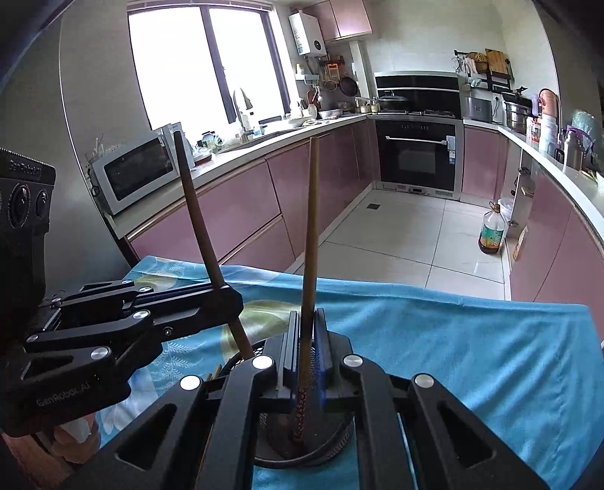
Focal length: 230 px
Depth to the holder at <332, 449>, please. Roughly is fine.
I'd say 14cm.
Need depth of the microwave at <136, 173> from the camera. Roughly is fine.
About 70cm.
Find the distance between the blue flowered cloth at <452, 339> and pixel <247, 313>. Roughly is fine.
approx 26cm
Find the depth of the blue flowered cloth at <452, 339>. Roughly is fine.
20cm from the camera.
